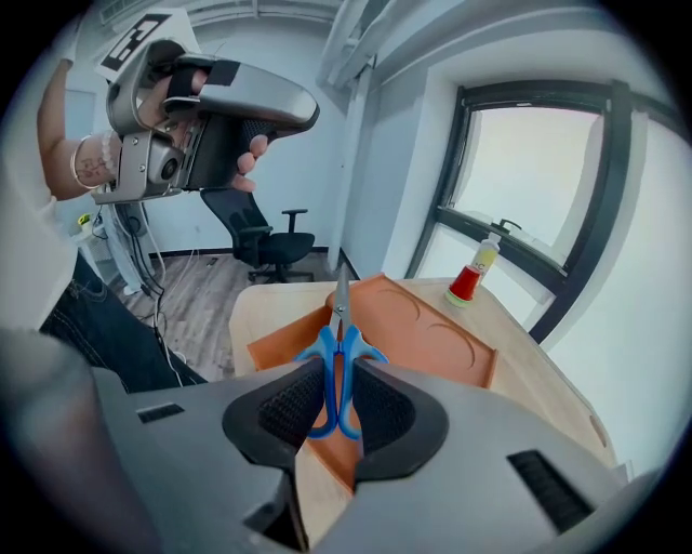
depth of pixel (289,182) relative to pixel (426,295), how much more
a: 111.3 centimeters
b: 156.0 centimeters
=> a
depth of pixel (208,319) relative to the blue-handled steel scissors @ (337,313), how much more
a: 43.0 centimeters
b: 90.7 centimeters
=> b
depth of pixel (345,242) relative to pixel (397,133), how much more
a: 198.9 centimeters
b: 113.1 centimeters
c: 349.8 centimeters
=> b
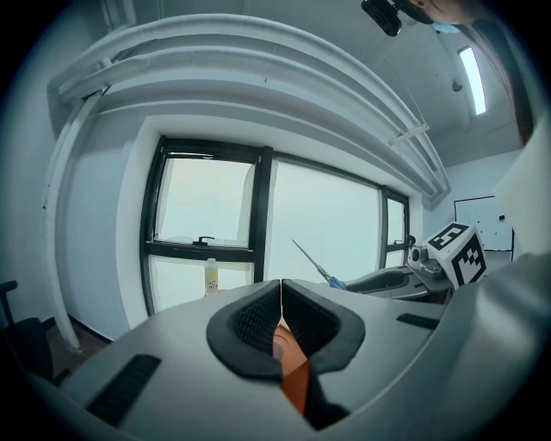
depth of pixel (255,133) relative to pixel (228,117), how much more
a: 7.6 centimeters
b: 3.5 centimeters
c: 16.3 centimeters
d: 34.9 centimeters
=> c
